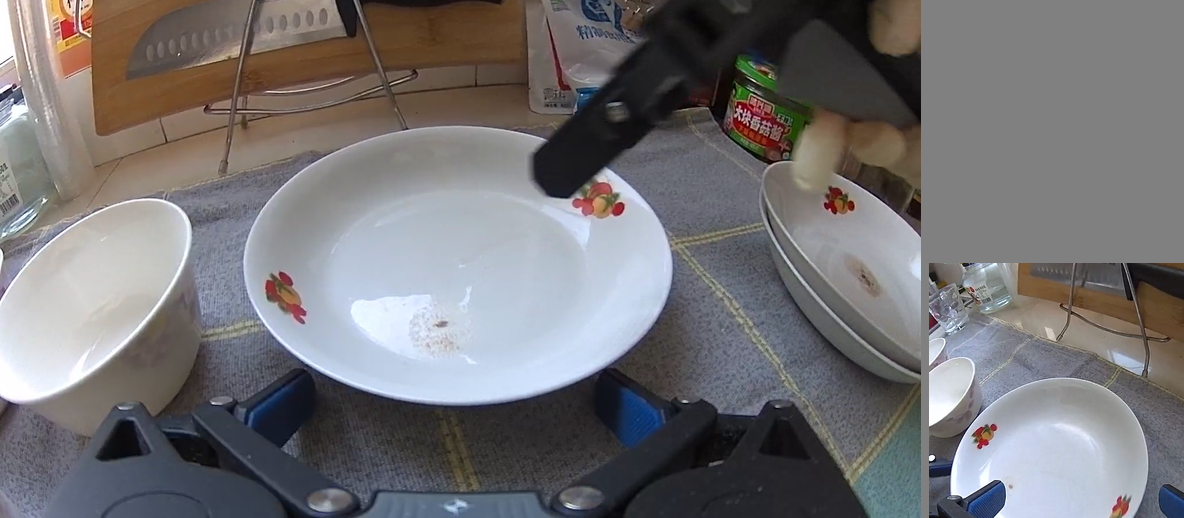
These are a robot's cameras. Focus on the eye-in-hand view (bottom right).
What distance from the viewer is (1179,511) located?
0.286 feet

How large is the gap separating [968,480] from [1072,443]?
0.109 metres

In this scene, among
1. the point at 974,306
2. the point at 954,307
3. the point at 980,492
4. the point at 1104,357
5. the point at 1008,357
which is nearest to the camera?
the point at 980,492

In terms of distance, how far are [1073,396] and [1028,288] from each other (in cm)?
22.2

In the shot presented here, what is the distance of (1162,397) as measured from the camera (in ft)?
0.774

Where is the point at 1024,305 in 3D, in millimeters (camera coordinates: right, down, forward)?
(-69, -179, 476)

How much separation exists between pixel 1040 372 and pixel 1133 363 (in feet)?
0.381

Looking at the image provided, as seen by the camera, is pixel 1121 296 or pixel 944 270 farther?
pixel 944 270

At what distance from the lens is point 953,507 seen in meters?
0.076

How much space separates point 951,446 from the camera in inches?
10.69

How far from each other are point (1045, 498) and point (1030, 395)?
107 millimetres

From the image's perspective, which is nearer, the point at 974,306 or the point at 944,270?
the point at 974,306

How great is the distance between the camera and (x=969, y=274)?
448mm

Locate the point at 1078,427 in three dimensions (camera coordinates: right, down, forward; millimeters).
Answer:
(21, 36, 230)

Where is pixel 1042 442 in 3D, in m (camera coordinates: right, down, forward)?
(-0.015, 0.052, 0.234)

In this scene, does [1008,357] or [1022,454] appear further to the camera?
[1008,357]

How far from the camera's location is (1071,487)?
19.5 centimetres

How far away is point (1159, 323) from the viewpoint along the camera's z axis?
22.6 cm

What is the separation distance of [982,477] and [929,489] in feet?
0.279

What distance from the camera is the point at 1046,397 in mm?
249

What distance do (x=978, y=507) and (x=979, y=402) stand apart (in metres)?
0.201

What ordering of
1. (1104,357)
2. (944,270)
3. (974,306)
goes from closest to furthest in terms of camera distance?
(1104,357) < (974,306) < (944,270)

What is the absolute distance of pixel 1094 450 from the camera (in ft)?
0.690
